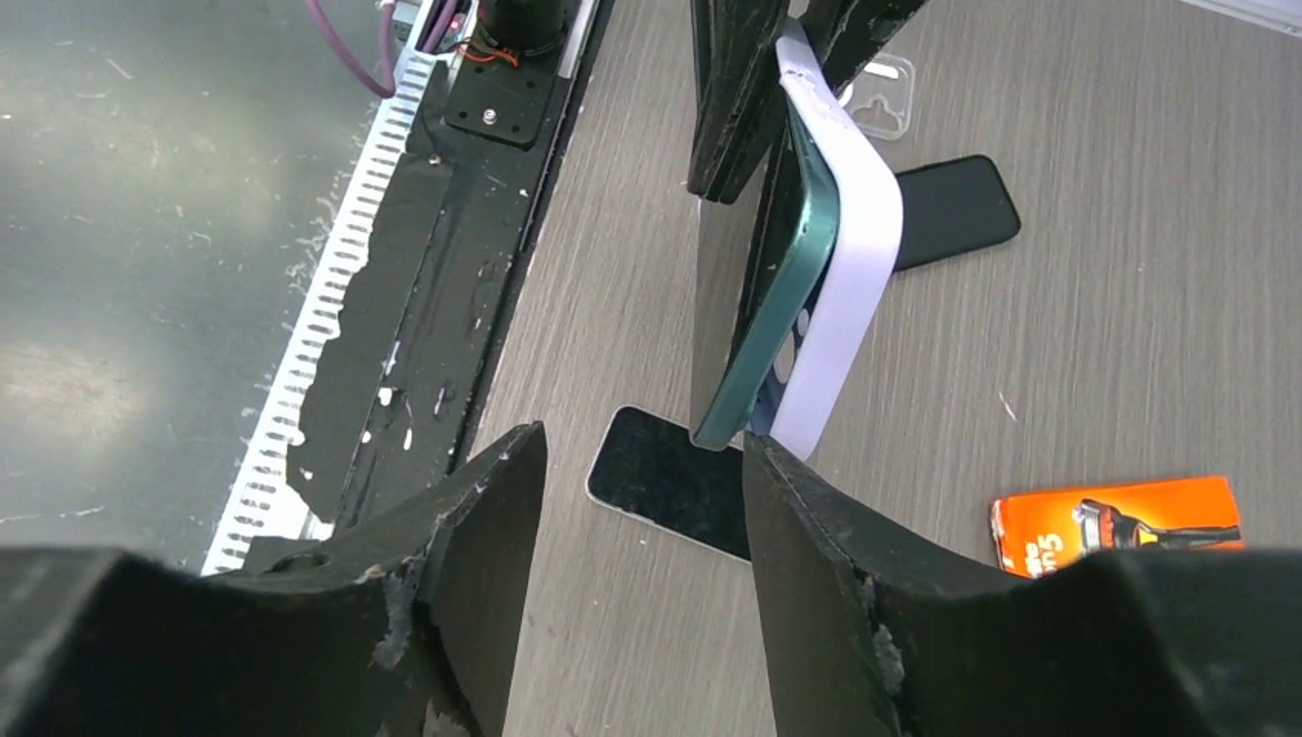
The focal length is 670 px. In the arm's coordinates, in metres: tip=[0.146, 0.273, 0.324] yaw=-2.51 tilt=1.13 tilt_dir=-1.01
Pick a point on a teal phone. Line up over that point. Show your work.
Teal phone: pixel (793, 241)
Where the gripper would land: (584, 507)
Error right in the picture ~ 0.024 m
Error up in the picture ~ 0.033 m
Picture right, in the arm's axes = (cos(yaw), sin(yaw)) = (cos(-2.51), sin(-2.51)) = (-0.807, -0.590)
Picture up, in the arm's axes = (-sin(yaw), cos(yaw)) = (0.590, -0.807)
Move = error right * picture right + error up * picture up = 0.024 * (-0.807, -0.590) + 0.033 * (0.590, -0.807) = (0.000, -0.041) m
New position = tip + move = (0.146, 0.273) + (0.000, -0.041) = (0.146, 0.232) m
Length of the move = sqrt(0.000**2 + (-0.041)**2) = 0.041 m
Already lined up (within 0.02 m)? 0.041 >= 0.02, so no
